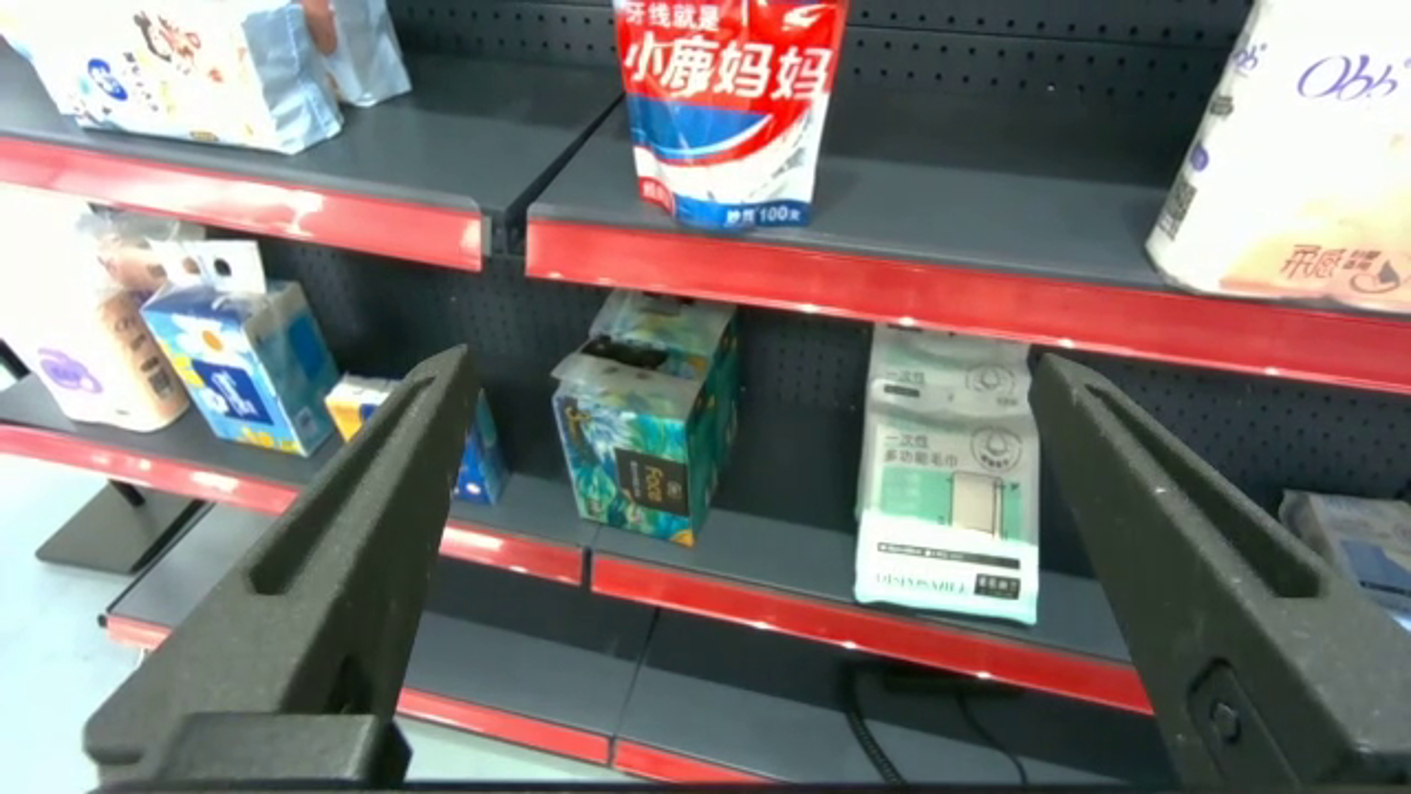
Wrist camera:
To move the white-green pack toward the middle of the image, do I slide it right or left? left
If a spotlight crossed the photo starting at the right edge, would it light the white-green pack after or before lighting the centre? before
